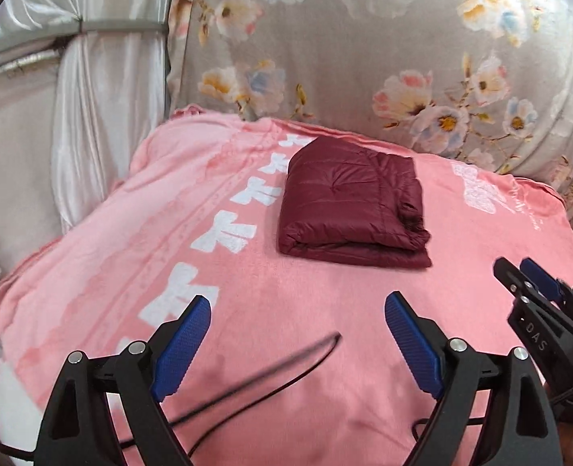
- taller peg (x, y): No taller peg in this image.
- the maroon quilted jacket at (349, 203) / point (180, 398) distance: 35.0 cm.
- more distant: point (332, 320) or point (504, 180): Point (504, 180).
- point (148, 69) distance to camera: 52.1 cm.
